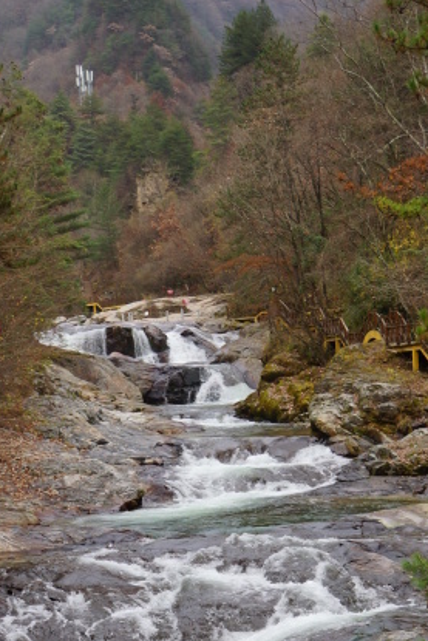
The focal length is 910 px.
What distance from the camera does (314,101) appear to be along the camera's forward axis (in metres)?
28.4

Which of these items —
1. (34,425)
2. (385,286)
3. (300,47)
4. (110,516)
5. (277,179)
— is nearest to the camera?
(110,516)

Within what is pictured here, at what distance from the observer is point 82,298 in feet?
94.6

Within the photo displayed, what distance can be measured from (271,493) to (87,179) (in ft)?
162

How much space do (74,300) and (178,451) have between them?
31.5ft

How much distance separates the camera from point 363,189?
22.1 m

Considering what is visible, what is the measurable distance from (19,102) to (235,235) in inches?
355

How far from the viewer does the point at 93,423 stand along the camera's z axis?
20.0 metres

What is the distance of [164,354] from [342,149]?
10162 millimetres

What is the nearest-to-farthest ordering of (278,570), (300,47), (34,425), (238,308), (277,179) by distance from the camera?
(278,570)
(34,425)
(277,179)
(238,308)
(300,47)

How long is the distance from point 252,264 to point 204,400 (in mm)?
4891

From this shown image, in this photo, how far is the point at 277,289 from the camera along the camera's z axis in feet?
88.2

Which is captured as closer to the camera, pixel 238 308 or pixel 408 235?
pixel 408 235

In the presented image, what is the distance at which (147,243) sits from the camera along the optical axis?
5277 centimetres

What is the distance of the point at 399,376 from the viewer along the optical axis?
20047 millimetres

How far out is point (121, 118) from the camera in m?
74.1

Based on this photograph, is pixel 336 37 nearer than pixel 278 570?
No

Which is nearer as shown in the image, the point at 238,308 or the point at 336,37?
the point at 336,37

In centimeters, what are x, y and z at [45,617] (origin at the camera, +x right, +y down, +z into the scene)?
(-183, 320, 959)

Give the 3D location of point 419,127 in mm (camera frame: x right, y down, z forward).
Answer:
(5280, -4844, 24298)

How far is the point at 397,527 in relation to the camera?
12129mm

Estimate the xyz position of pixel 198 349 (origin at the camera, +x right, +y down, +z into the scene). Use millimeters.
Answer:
(-528, 1082, 32173)

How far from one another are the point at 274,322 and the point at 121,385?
529cm
